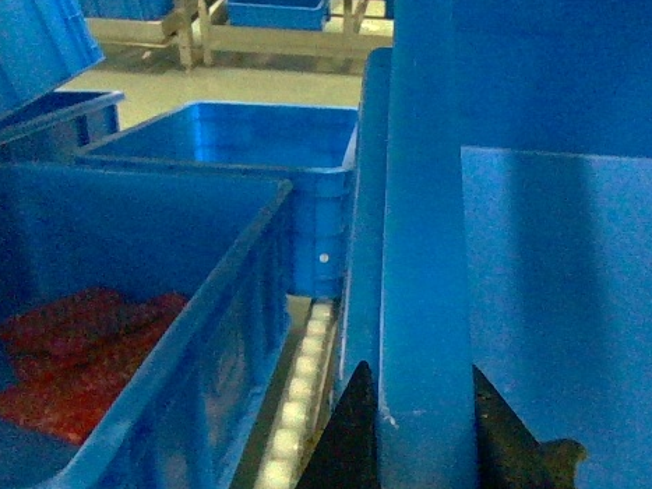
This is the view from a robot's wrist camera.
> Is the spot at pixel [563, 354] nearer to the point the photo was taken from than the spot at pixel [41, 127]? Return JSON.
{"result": true}
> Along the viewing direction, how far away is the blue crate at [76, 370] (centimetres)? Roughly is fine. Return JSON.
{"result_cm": 51}
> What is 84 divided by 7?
12
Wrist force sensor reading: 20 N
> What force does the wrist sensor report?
The wrist sensor reports a force of 20 N.
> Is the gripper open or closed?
Can't tell for sure from this view
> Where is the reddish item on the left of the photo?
Inside a blue bin
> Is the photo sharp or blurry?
Somewhat blurry and grainy
